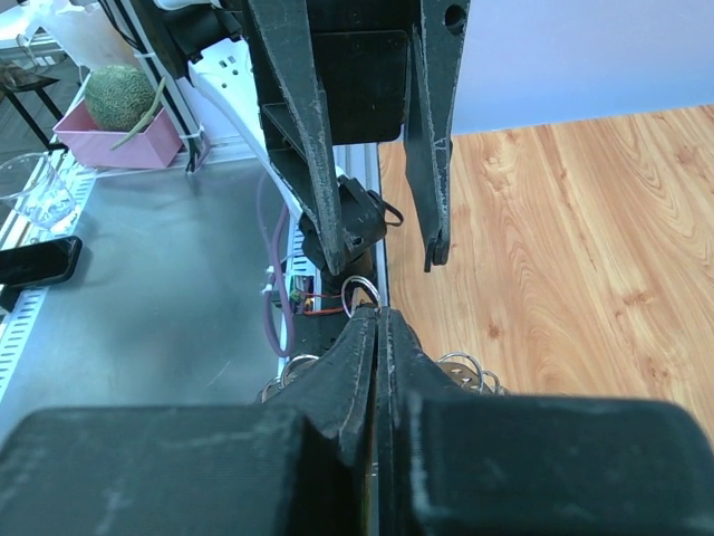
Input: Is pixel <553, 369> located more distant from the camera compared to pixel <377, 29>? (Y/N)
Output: Y
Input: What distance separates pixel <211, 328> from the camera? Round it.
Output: around 60 centimetres
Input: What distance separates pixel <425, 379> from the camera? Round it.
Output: around 9 centimetres
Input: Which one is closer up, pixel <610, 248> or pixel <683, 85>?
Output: pixel <610, 248>
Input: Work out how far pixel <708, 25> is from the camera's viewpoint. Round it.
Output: around 65 centimetres
